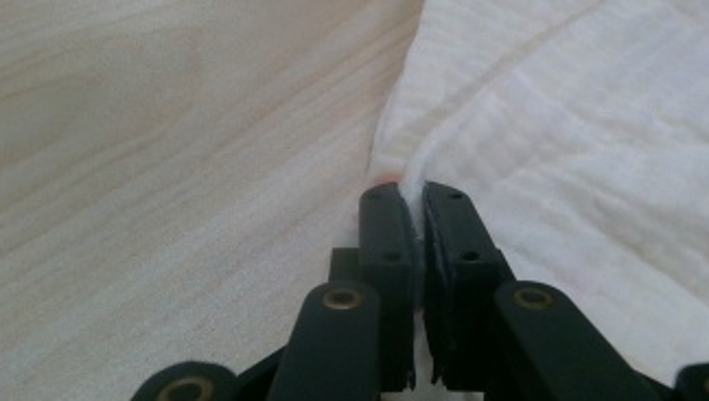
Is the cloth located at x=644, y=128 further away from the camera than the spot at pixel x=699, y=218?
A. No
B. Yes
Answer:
B.
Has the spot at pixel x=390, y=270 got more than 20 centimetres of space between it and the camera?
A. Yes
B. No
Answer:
B.
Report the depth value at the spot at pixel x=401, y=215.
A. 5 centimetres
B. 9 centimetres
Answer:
B.
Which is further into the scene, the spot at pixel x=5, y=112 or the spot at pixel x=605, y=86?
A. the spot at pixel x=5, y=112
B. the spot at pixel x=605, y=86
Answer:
B.
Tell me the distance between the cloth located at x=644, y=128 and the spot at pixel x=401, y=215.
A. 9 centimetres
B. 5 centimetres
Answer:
A.
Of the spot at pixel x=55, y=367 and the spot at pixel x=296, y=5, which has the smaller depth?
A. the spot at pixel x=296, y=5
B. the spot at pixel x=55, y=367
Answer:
B.
